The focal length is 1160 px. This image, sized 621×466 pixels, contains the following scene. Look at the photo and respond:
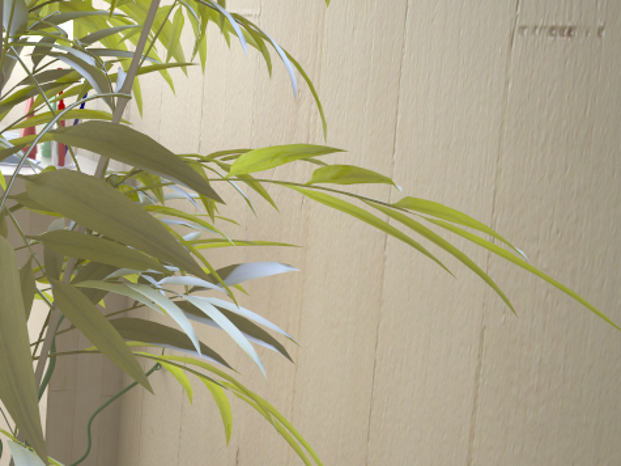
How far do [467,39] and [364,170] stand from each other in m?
0.55

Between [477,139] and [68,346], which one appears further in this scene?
[68,346]

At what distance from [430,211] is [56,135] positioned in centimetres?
19

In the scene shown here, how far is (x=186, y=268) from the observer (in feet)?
1.47

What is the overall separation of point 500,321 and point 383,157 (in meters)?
0.25

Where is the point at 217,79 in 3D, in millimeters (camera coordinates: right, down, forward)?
(-132, -219, 1638)

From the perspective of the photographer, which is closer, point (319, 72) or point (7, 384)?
point (7, 384)

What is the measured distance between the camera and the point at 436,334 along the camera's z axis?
1.14 m

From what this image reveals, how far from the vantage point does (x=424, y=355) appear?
1.16 metres

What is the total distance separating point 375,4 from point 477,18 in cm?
19

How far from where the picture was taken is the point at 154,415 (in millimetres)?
1864

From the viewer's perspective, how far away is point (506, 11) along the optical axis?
1.04m

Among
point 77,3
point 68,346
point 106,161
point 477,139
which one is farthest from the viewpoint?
point 68,346

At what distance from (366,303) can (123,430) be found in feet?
2.90

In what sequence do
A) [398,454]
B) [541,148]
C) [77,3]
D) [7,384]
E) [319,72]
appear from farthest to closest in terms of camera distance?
[319,72], [398,454], [541,148], [77,3], [7,384]

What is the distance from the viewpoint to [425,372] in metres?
1.16

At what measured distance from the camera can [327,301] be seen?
1339 millimetres

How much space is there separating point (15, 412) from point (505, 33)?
2.36ft

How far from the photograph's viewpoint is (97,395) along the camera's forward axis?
6.56ft

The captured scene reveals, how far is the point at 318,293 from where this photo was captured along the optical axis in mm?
1358

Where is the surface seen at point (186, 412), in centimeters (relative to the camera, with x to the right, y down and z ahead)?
(-19, 27, 174)

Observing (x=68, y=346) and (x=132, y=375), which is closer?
(x=132, y=375)

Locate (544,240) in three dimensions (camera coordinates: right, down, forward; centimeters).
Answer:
(19, 1, 100)
